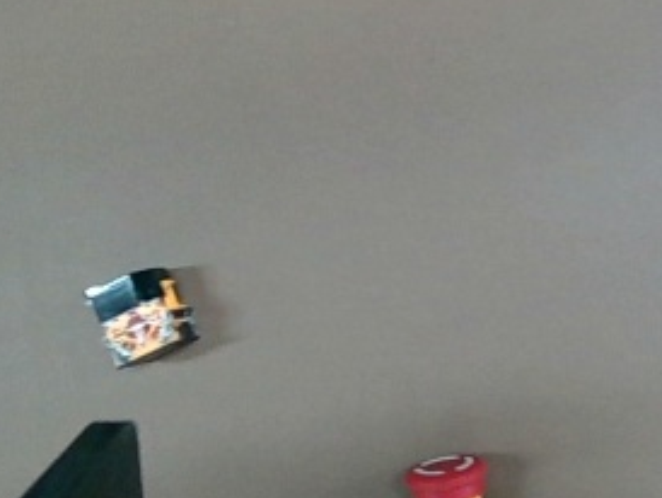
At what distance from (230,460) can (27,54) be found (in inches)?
9.70

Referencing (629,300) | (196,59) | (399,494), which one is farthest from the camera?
(196,59)

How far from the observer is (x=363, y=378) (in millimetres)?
480

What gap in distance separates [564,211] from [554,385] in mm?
84

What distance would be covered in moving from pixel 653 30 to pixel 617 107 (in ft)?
0.140

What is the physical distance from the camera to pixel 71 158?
53.2 cm

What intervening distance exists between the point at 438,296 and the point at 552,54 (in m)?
0.133

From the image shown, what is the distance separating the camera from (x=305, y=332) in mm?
489

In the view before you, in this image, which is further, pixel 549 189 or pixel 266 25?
pixel 266 25

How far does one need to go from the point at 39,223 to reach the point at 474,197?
0.236 metres

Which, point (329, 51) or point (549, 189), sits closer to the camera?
point (549, 189)

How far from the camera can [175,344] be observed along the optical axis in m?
0.509

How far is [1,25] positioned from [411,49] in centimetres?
23.5

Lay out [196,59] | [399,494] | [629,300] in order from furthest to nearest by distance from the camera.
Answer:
[196,59] > [399,494] > [629,300]

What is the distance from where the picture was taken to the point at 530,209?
1.491ft

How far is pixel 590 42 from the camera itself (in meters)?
0.446

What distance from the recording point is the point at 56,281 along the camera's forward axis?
533 mm

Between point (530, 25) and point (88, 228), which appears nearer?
point (530, 25)

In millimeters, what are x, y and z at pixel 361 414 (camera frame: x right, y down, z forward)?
(17, 80, 480)

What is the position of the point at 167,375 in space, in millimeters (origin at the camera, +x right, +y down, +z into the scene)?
(-81, 63, 512)

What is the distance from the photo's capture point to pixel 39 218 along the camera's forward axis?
53.6 centimetres

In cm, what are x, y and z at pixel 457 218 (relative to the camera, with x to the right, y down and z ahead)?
(6.4, -1.5, 46.6)

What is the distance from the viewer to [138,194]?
0.519 meters
